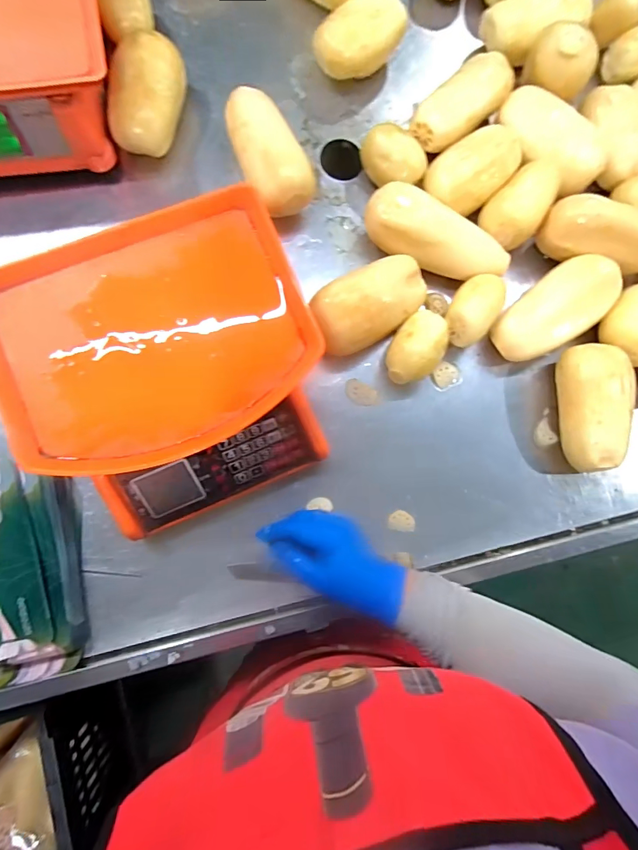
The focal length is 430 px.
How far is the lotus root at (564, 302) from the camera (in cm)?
52.8
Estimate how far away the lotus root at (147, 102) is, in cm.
51.6
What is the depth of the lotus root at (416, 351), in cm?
51.2
